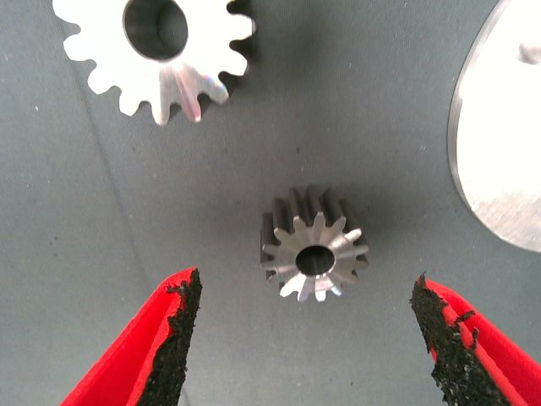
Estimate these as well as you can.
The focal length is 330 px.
**In this picture, how far from the camera is point <78, 126>? In cm, please. A rough figure will do.**
13 cm

**Checking: how far is point <425, 118> from my camera right now? In cm, please. A rough figure will do.**
13 cm

**Which is the more faraway one, point <257, 232> or point <352, 245>?**
point <257, 232>

**camera to point <480, 191> distance pls
In cm, please. A rough figure will do.**
14 cm

**Any idea how far point <348, 175> is from point <257, 232>? In cm, please. A rough figure will do.**
5 cm

**How far away from the viewer does point <348, 175> sit? In cm, please. A rough figure will do.**
14 cm

**distance from camera to point <40, 112>? In cm, please. A rough figure will do.**
13 cm

